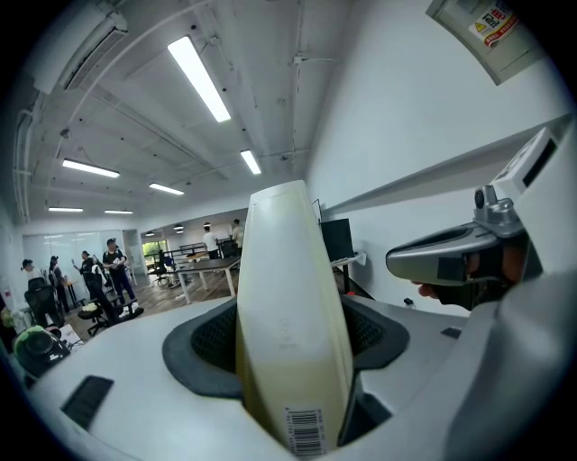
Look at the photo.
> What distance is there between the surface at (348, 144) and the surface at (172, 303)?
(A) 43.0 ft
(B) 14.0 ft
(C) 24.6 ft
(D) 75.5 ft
B
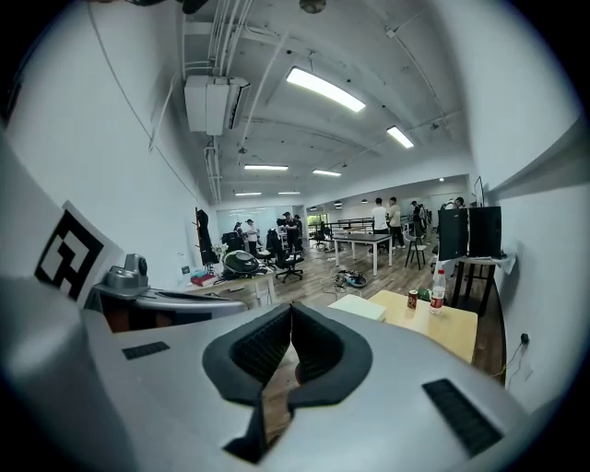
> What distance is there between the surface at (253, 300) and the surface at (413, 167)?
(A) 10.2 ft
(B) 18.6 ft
B
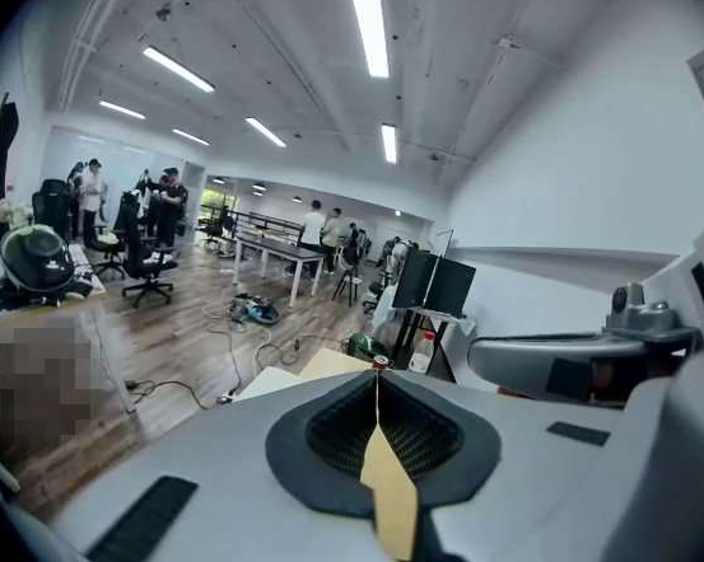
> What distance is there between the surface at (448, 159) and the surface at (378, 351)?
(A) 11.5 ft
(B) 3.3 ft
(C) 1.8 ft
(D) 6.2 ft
A
